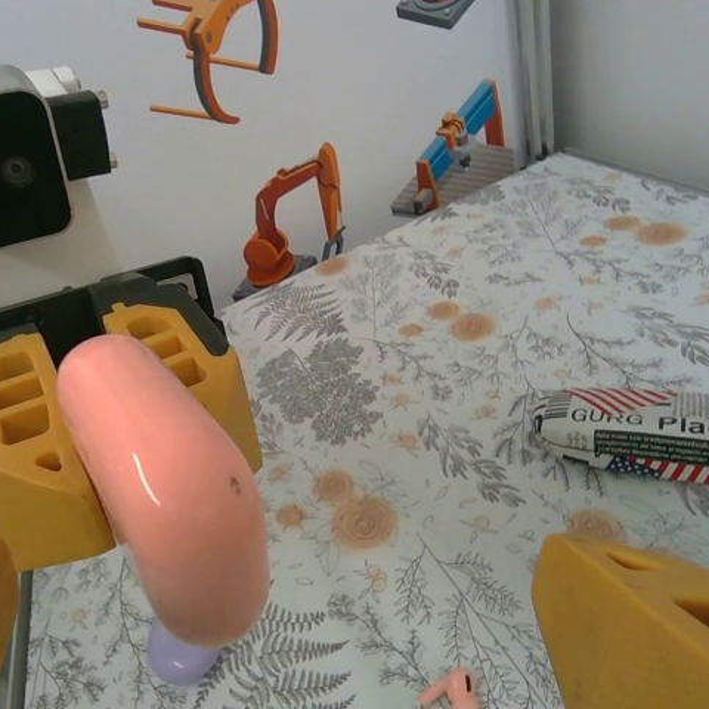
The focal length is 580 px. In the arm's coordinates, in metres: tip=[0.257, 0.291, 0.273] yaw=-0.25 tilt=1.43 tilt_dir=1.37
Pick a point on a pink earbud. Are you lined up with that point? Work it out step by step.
Pink earbud: pixel (455, 686)
Spot straight below the gripper: (275, 565)
Gap right in the picture ≈ 0.020 m
Gap up in the picture ≈ 0.087 m (as if seen from straight overhead; perspective puts the point's pixel below the landing spot)
Picture right, in the arm's axes = (cos(yaw), sin(yaw)) = (cos(-0.25), sin(-0.25)) = (0.969, -0.247)
Picture up, in the arm's axes = (-sin(yaw), cos(yaw)) = (0.247, 0.969)
Move = gap right · picture right + gap up · picture up = 0.020 · (0.969, -0.247) + 0.087 · (0.247, 0.969) = (0.041, 0.079) m
Goal = tip + move = (0.257, 0.291) + (0.041, 0.079) = (0.298, 0.370) m
Distance to move = √(0.041² + 0.079²) = 0.089 m
Lined up (within 0.02 m)? 0.089 ≥ 0.02, so no
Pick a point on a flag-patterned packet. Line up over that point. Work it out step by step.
Flag-patterned packet: pixel (678, 436)
Spot straight below the gripper: (275, 565)
Gap right in the picture ≈ 0.180 m
Gap up in the picture ≈ 0.192 m
Picture right, in the arm's axes = (cos(yaw), sin(yaw)) = (cos(-0.25), sin(-0.25)) = (0.969, -0.247)
Picture up, in the arm's axes = (-sin(yaw), cos(yaw)) = (0.247, 0.969)
Move = gap right · picture right + gap up · picture up = 0.180 · (0.969, -0.247) + 0.192 · (0.247, 0.969) = (0.222, 0.142) m
Goal = tip + move = (0.257, 0.291) + (0.222, 0.142) = (0.479, 0.433) m
Distance to move = √(0.222² + 0.142²) = 0.264 m
Lined up before moving (within 0.02 m)? 0.264 ≥ 0.02, so no
